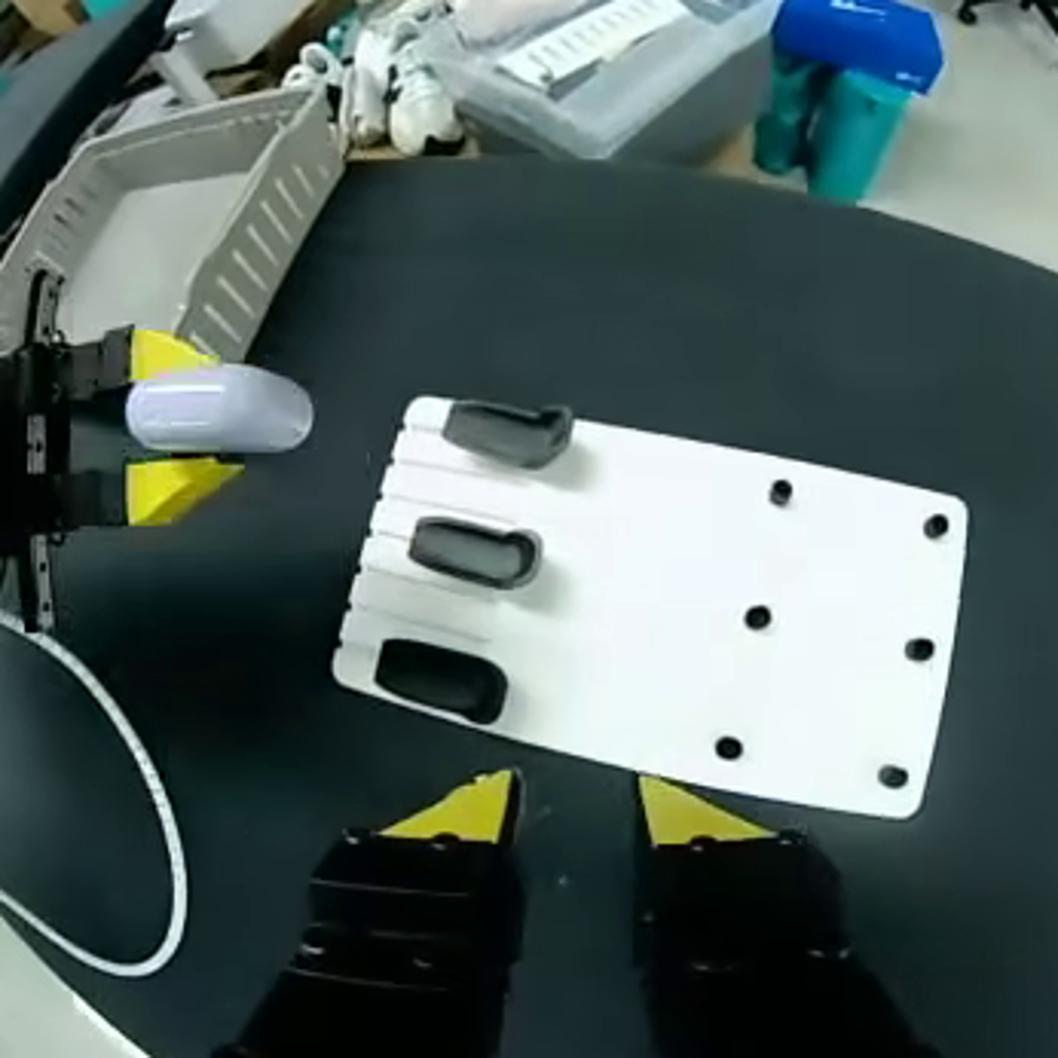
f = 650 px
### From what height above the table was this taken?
30.4 centimetres

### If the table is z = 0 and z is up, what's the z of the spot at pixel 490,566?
3.8 centimetres

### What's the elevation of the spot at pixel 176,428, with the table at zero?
18.3 centimetres

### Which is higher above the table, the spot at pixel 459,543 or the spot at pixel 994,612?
The spot at pixel 459,543

